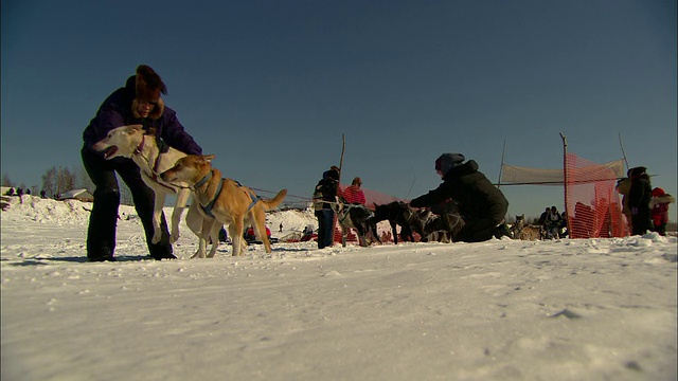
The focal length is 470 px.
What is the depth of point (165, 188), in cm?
374.5
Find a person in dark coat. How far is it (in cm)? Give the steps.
Location: (104, 170)
Opposite edges: (110, 259), (146, 67)
Size in pixels = √((146 − 110)² + (259 − 67)²) = 195 px
Actual size ≈ 135.7 cm
Depth = focal length × actual size ÷ size in pixels = 470 × 135.7 ÷ 195 = 327.1 cm
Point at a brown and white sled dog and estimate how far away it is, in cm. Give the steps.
Location: (222, 202)
Opposite edges: (177, 162), (270, 245)
Size in pixels = √((270 − 177)² + (245 − 162)²) = 125 px
Actual size ≈ 106.7 cm
Depth = focal length × actual size ÷ size in pixels = 470 × 106.7 ÷ 125 = 401.2 cm
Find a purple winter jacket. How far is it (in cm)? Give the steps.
Location: (125, 118)
Opposite edges: (96, 111), (201, 148)
Size in pixels = √((201 − 96)² + (148 − 111)²) = 111 px
Actual size ≈ 77.3 cm
Depth = focal length × actual size ÷ size in pixels = 470 × 77.3 ÷ 111 = 327.3 cm
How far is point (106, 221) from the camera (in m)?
3.129
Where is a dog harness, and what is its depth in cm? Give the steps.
Location: (218, 192)
Opposite edges: (193, 187), (260, 199)
Size in pixels = √((260 − 193)² + (199 − 187)²) = 68 px
Actual size ≈ 57.5 cm
Depth = focal length × actual size ÷ size in pixels = 470 × 57.5 ÷ 68 = 397.4 cm
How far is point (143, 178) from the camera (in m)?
3.679
